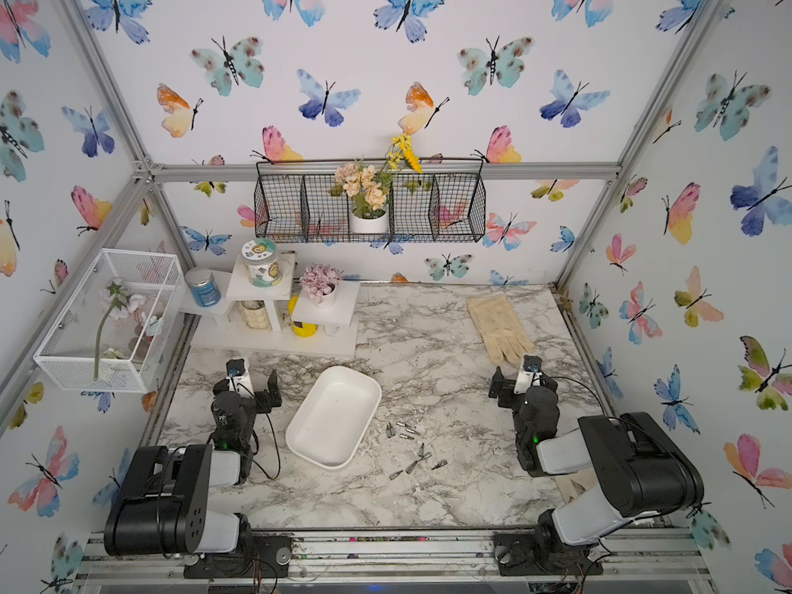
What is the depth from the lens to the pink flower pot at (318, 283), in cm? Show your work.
Physical size: about 9.5 cm
Edges: (299, 277), (337, 289)
Size in the image = sqrt((337 - 299)^2 + (289 - 277)^2) = 40 px
Focal length: about 380 px
Distance from the camera = focal length * physical size / size in the image = 380 * 9.5 / 40 = 90.2 cm
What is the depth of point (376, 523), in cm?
79.9
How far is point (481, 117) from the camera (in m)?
0.882
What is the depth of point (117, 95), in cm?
81.8
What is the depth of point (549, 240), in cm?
113.7
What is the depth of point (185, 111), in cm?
86.3
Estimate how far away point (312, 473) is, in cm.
86.3
